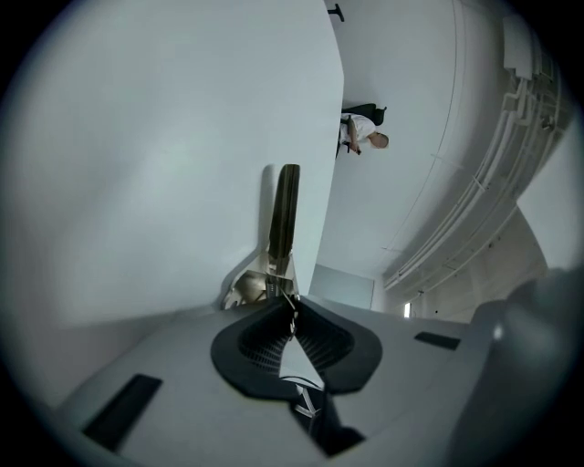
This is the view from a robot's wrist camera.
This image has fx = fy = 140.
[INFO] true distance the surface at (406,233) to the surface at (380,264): 142 cm
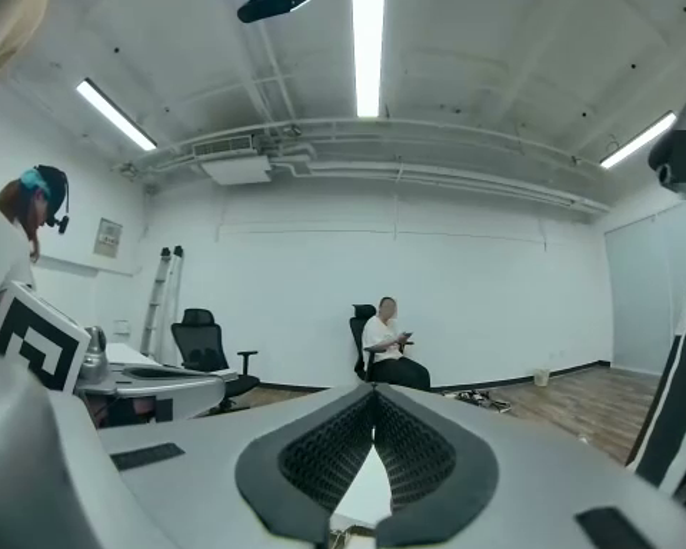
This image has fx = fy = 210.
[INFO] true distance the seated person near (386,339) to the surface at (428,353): 77 cm
